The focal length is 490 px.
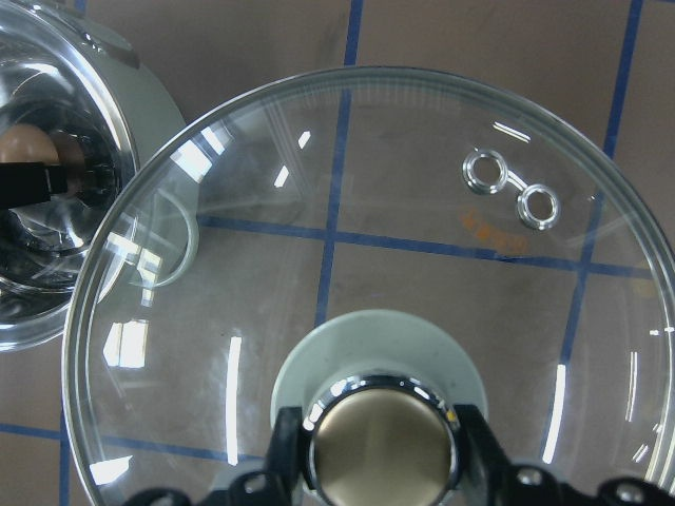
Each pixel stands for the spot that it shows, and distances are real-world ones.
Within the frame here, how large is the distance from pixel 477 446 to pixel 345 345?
50mm

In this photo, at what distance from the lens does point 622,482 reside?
104 millimetres

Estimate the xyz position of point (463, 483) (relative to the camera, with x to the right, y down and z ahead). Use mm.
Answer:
(35, 68, 141)

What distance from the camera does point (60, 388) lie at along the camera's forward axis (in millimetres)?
484

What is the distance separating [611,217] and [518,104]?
2.31 inches

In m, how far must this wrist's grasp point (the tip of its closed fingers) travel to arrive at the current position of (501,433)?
0.329

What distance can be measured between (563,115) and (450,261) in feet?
0.531

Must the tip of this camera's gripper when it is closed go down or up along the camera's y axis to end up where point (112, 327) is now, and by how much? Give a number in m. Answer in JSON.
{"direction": "up", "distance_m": 0.027}

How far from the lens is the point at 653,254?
0.612ft

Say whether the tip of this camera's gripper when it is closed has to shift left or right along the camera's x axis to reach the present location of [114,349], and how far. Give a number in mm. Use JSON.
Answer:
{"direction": "left", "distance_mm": 111}

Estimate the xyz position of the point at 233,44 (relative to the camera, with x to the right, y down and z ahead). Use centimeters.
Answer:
(-9.7, -18.0, 42.7)

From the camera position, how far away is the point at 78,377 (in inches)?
7.72

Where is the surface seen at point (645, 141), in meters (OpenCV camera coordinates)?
(0.266, -0.095, 0.428)

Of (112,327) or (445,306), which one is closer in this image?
(112,327)

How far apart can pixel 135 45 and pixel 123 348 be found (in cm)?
32.1

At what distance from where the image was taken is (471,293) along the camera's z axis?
0.452 metres

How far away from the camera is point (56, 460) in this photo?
49.6cm

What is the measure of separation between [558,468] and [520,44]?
35.9 cm

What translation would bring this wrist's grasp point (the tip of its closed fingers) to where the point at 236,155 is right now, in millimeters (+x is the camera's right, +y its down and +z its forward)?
(-57, -100, 49)

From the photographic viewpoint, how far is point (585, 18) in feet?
1.356

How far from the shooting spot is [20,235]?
16.42 inches

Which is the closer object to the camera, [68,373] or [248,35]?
[68,373]

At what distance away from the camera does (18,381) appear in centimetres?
48.5

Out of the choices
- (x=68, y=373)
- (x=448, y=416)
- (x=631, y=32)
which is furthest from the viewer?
(x=631, y=32)

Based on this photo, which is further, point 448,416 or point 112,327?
point 112,327

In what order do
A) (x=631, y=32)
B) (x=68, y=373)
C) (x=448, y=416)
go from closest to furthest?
(x=448, y=416) → (x=68, y=373) → (x=631, y=32)

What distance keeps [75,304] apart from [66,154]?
25.1 cm
